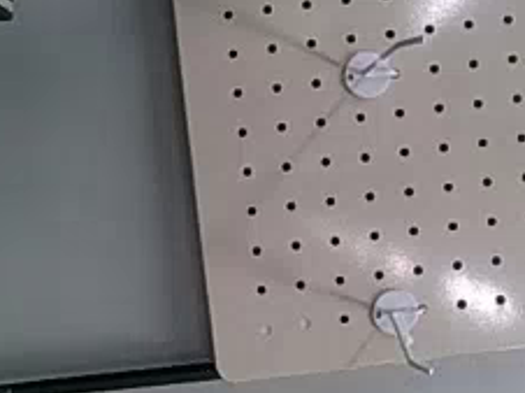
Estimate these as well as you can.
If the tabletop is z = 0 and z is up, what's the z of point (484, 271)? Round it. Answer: roughly 3 cm
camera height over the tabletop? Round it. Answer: roughly 40 cm
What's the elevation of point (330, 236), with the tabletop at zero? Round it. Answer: roughly 3 cm
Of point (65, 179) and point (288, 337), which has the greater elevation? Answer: point (288, 337)
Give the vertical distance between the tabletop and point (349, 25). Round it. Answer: roughly 3 cm
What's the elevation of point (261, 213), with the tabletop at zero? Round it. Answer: roughly 3 cm
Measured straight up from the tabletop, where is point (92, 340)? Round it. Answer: roughly 0 cm
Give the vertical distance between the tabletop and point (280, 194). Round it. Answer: roughly 3 cm
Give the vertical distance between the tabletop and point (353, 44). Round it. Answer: roughly 3 cm
